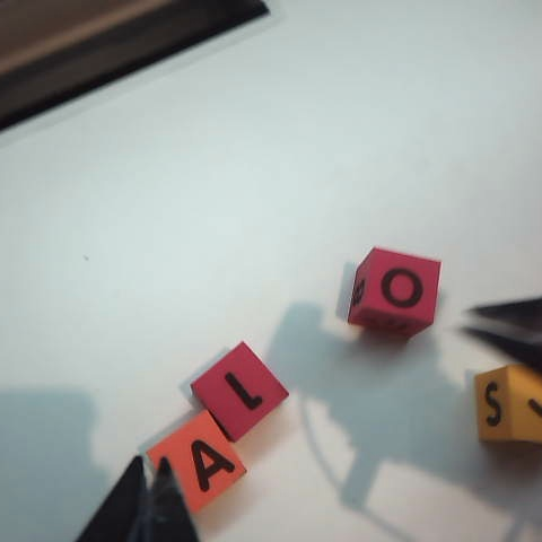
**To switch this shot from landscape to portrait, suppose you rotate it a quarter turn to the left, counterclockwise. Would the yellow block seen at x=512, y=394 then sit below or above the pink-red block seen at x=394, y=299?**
above

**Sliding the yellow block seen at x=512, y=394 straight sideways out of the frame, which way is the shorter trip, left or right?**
right

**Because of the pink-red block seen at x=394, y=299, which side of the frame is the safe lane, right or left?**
left

